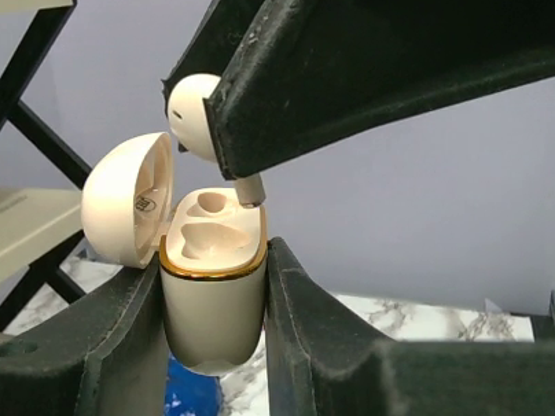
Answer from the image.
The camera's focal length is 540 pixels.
The cream-white earbud seen at <195, 109> has a depth from the camera of 94 millimetres.
Of the spot at pixel <14, 397> and the spot at pixel <360, 129>, the one with the larger depth is the spot at pixel <360, 129>.
Seen from the camera, the charging case seen at <212, 321> lies at a depth of 105 millimetres.
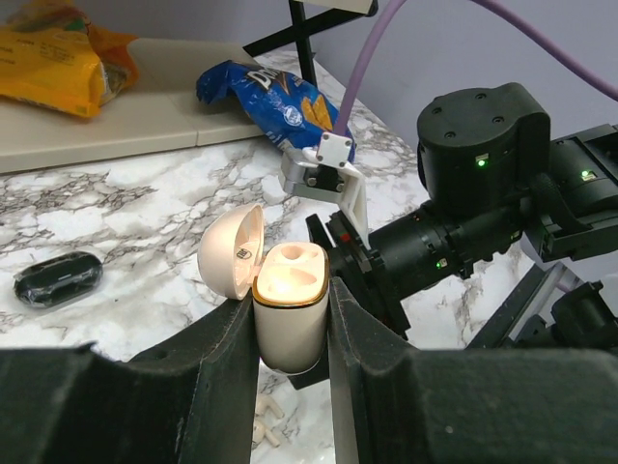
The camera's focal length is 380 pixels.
The spot at pixel <594, 159> has a depth from the camera of 253 millimetres.
Of the charging case seen at <291, 309> and the spot at pixel <76, 317>, the one with the larger depth is the spot at pixel <76, 317>.
Seen from the camera, the spot at pixel <197, 272> lies at a depth of 406 millimetres.
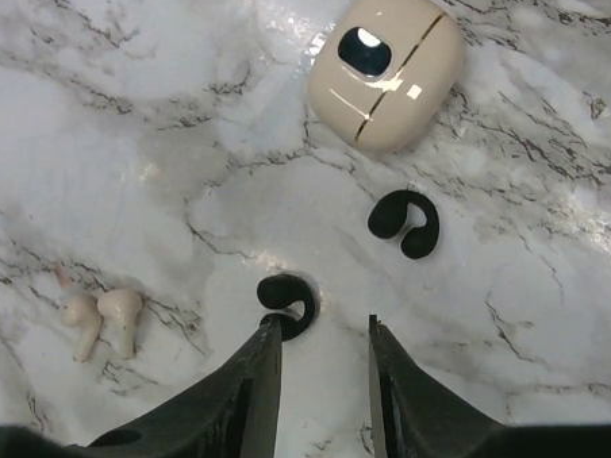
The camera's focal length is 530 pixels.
The shut beige case seen at <385, 66> has a depth from the camera of 177 millimetres.
Of the spot at pixel <602, 108> and the spot at pixel <161, 189>, the one with the larger depth is the spot at pixel <161, 189>.
Seen from the camera, the spot at pixel <402, 34> lies at a depth of 176 millimetres.
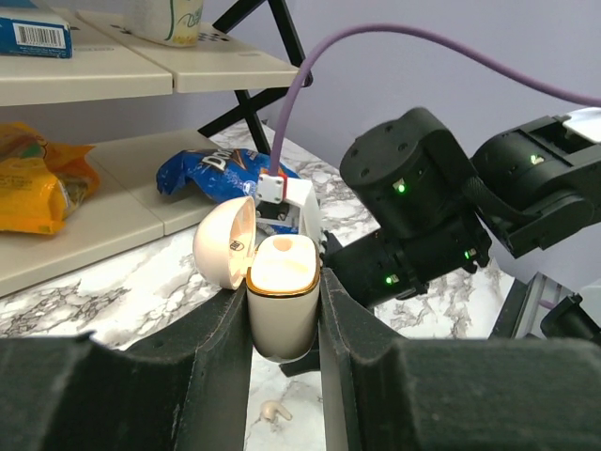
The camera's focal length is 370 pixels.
The open case seen at <282, 276> has a depth from the camera of 111 millimetres.
Of the spot at pixel <123, 194> and the spot at pixel <384, 190>, the one with the larger depth is the spot at pixel <123, 194>.
Seen from the camera, the spot at pixel <582, 64> lies at a depth of 579 millimetres.
